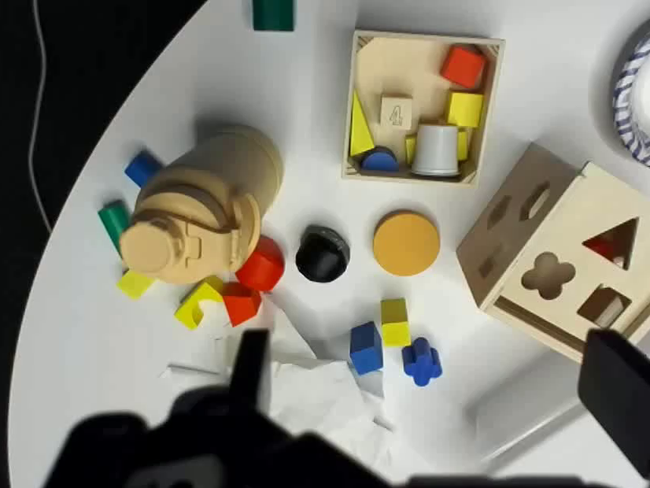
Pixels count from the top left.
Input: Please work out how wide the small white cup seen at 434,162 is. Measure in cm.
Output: About 3.9cm across.
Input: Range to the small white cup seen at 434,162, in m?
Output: I'd say 0.554m.
